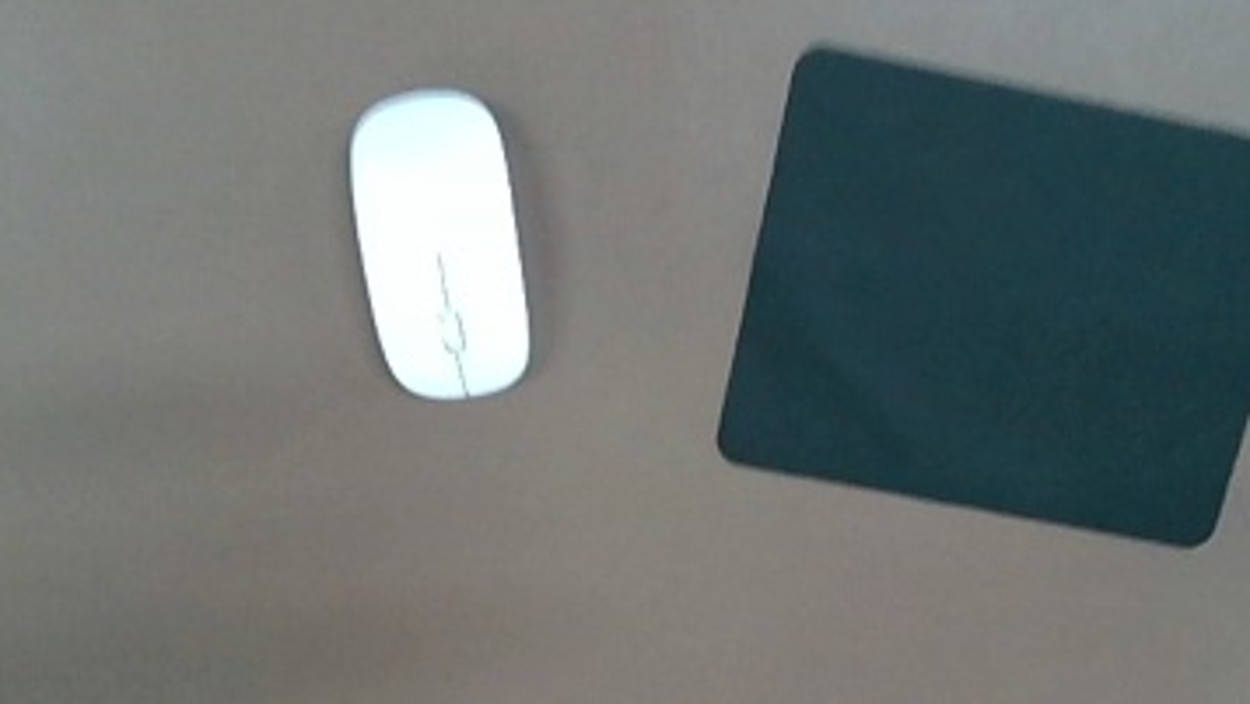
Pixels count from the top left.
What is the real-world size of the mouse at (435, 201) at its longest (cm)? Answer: Around 11.6 cm.
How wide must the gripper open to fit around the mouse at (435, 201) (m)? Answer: Around 0.058 m.
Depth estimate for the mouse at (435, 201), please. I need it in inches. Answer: Around 20.0 in.
